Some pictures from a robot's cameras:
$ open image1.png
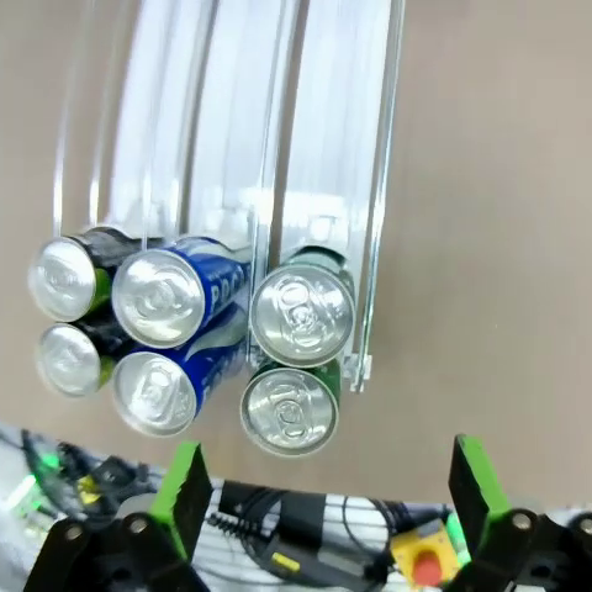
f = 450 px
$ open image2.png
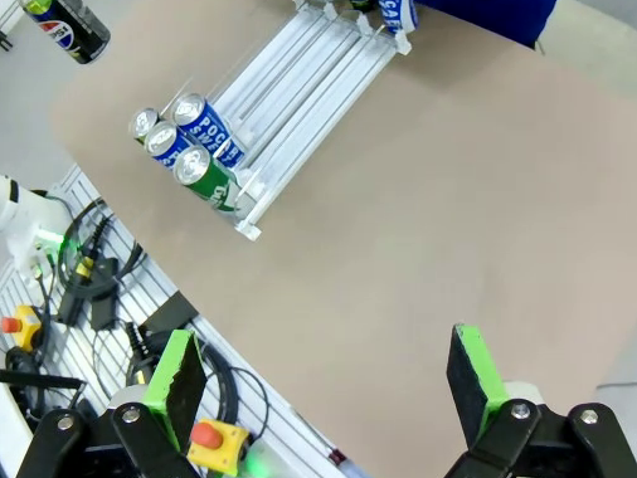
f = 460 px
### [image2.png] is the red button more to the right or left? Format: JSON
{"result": "left"}

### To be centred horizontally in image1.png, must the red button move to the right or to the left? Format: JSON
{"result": "left"}

